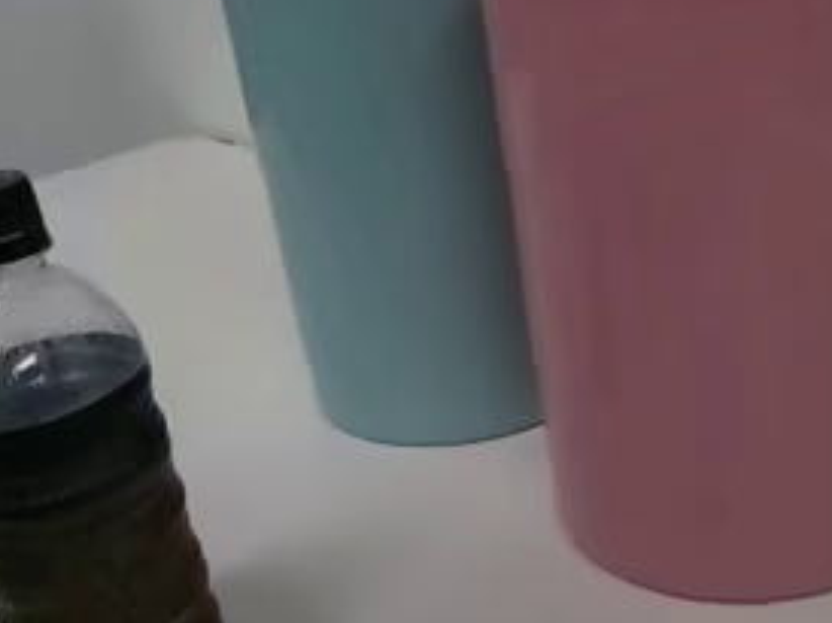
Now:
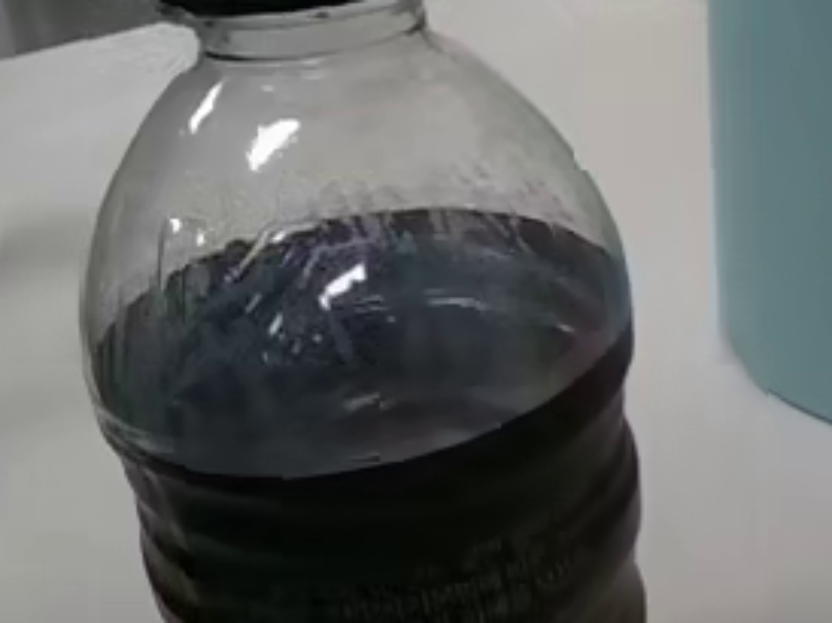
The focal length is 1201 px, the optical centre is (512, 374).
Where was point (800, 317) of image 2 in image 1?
[335, 378]
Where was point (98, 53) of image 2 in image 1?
out of view
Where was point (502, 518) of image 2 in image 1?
[91, 445]
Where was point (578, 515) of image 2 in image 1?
[127, 445]
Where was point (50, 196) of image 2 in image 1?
out of view
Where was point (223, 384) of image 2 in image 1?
out of view
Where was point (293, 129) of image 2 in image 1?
out of view
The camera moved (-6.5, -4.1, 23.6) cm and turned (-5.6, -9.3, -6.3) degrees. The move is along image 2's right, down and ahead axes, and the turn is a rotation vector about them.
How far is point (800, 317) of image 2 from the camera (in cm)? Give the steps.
Match in image 1: (335, 378)
Lens distortion: small
Corrected for the turn = (335, 378) rotated by (5.6, 9.3, 6.3) degrees = (538, 252)
Shift in x = 538 − 800 = -262 px
Pixels from centre = 538 − 512 = 26 px
Depth = (focal length × move right − pixels from centre × move ahead) / shift = (1201 × (-6.5) − 26 × 23.6) / (-262) = (-7806.5 − 613.6) / (-262) = -8420.1 / (-262) = 32.1 cm
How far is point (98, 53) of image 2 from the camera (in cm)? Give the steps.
Match in image 1: out of view, so can't triangulate
Depth by eye ≈ 76.4 cm
